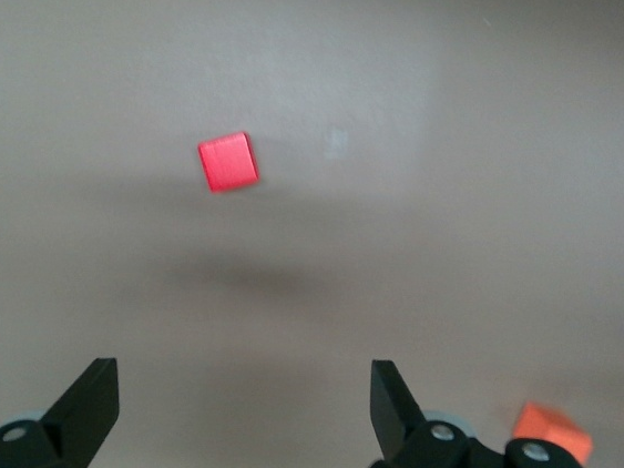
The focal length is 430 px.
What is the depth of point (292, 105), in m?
0.456
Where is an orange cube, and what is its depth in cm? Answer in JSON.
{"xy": [553, 431], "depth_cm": 47.1}
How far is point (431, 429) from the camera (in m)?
0.106
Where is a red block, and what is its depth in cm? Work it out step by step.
Location: (227, 161)
Opposite edges: (203, 169), (255, 156)
Span in pixels = √((255 - 203)² + (169 - 156)²) = 54 px
Real span ≈ 5.2 cm
Depth = focal length · real span / span in pixels = 430 · 5.2 / 54 = 41.4 cm
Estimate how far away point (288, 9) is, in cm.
44.0
